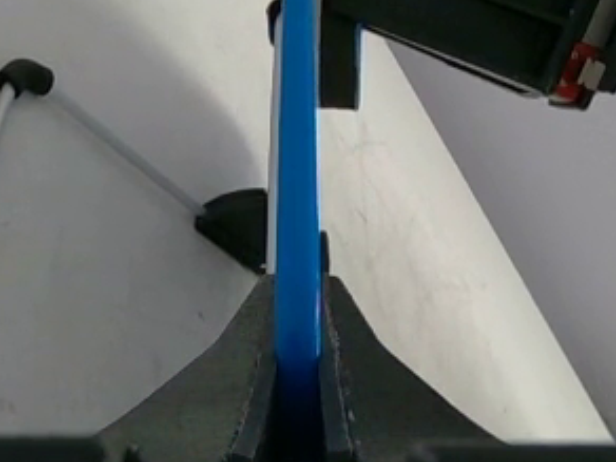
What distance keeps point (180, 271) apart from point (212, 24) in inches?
7.46

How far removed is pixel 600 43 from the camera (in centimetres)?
27.6

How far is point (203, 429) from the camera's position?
8.1cm

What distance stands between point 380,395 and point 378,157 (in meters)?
0.547

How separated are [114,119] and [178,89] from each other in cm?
6.5

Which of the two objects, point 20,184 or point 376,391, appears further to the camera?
point 20,184

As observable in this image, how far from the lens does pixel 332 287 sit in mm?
137

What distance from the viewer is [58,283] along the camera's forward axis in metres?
0.287

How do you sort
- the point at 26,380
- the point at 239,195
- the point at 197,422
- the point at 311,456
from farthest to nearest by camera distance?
1. the point at 239,195
2. the point at 26,380
3. the point at 311,456
4. the point at 197,422

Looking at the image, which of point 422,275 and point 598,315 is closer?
point 422,275

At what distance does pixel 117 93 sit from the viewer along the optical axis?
36.9cm

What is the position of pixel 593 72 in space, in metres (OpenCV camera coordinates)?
(0.094, -0.052, 0.270)

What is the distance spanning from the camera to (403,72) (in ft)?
2.805

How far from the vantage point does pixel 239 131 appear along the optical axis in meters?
0.456

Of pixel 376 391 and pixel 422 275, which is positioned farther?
pixel 422 275

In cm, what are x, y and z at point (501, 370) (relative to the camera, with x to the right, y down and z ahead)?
(15.3, 10.9, 65.8)

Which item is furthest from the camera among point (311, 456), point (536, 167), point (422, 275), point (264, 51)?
point (536, 167)

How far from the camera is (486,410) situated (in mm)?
590

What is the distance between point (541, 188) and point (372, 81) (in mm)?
258

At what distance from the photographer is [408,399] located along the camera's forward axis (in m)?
0.090

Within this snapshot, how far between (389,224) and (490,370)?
0.148 metres

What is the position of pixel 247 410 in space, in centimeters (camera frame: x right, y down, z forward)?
(-0.6, 1.8, 8.6)

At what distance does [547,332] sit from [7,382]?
2.200 feet
